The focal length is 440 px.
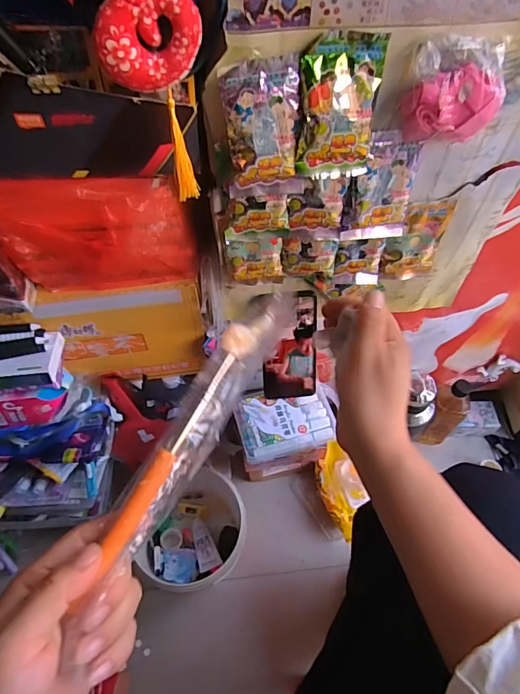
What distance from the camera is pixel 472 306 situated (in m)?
0.65

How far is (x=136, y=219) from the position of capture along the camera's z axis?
1.426ft

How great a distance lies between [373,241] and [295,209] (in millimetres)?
107

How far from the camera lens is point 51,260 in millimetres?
490

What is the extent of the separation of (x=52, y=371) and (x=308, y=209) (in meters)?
0.37

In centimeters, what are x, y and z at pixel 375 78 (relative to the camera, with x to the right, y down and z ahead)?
(9.4, -21.9, 35.8)

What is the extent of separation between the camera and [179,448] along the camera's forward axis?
27.6 centimetres

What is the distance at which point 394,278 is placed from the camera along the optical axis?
1.820 feet

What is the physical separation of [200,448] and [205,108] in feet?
0.95

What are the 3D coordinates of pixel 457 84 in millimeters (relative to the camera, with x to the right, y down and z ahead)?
(156, -207, 346)

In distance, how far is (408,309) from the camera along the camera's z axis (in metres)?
0.63

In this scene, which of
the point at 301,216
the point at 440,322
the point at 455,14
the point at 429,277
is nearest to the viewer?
the point at 455,14

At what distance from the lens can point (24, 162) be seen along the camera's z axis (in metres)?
0.38

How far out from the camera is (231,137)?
1.252ft

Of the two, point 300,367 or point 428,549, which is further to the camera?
point 300,367

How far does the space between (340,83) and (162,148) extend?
160mm

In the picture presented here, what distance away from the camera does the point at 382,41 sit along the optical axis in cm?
34.1

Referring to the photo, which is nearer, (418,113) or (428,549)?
(428,549)

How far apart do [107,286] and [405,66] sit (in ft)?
1.26

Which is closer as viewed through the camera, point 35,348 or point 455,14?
point 455,14

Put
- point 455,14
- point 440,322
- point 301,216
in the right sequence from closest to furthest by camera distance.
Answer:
point 455,14 → point 301,216 → point 440,322

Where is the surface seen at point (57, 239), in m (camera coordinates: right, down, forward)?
(-0.213, -0.113, 0.462)

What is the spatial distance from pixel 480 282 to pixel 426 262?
12.5cm
